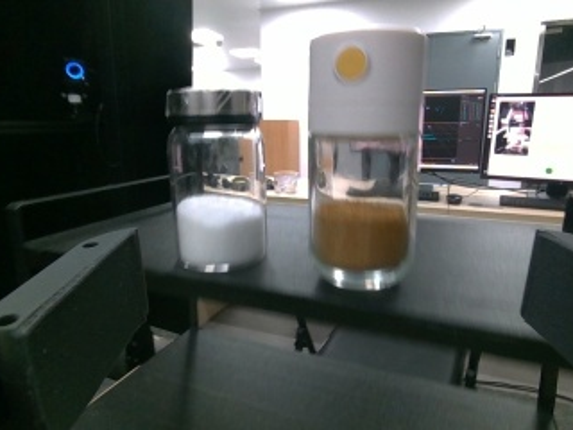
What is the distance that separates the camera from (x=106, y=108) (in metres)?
1.559

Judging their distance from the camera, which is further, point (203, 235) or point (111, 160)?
point (111, 160)

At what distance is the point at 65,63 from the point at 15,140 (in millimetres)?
400

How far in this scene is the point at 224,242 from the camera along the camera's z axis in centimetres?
39.3

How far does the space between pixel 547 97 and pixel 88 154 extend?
180.7 centimetres

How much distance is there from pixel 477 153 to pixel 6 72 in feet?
5.803

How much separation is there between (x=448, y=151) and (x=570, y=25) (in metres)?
2.089

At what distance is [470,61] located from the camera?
2.967 metres

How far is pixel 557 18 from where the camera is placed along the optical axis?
9.011 feet

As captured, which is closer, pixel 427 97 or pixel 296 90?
pixel 427 97

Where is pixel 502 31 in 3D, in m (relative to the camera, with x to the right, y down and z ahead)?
(1.630, -1.388, 2.871)

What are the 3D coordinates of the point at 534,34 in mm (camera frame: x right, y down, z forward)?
(1846, -1341, 2821)

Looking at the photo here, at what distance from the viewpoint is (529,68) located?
112.32 inches

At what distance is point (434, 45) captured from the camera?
3060 millimetres

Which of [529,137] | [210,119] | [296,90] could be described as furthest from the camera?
[296,90]

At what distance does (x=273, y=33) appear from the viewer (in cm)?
384.2

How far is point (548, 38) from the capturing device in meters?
2.839

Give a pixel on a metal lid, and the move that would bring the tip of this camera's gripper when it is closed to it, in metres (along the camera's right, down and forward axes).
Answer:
(215,104), offset (-0.079, -0.111, 0.261)

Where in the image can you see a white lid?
(367, 99)
